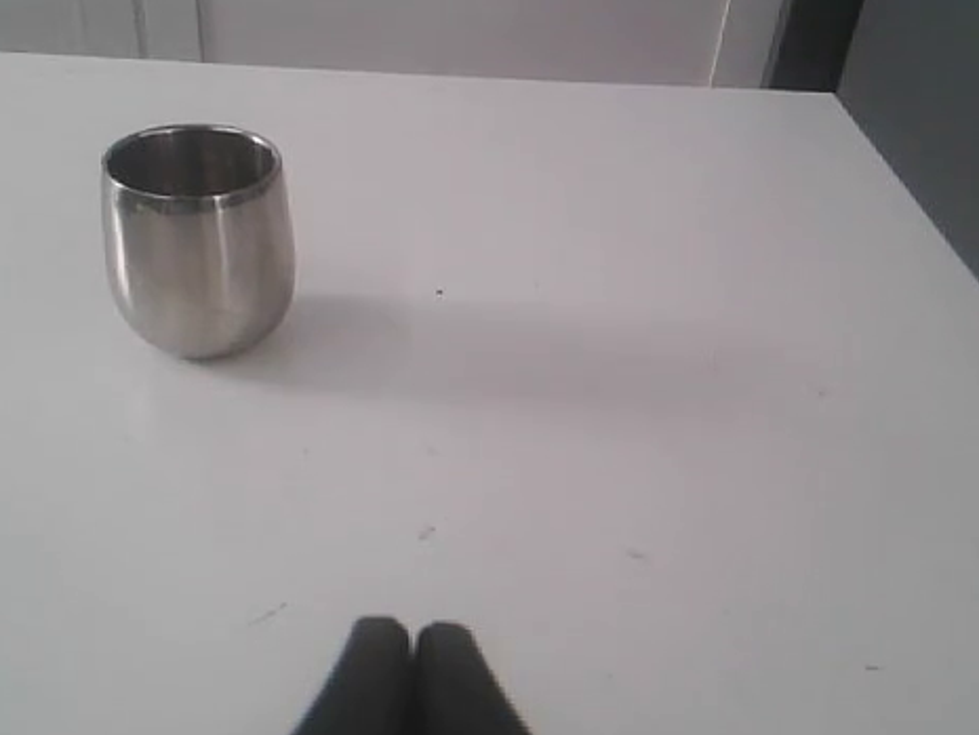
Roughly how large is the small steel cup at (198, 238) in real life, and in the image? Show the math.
Physical size ≈ 9.8 cm
Edges: (190, 124), (208, 358)
Apparent size = √((208 − 190)² + (358 − 124)²) = 235 px
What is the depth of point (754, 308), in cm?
48.2
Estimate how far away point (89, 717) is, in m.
0.29
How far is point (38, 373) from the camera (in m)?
0.42
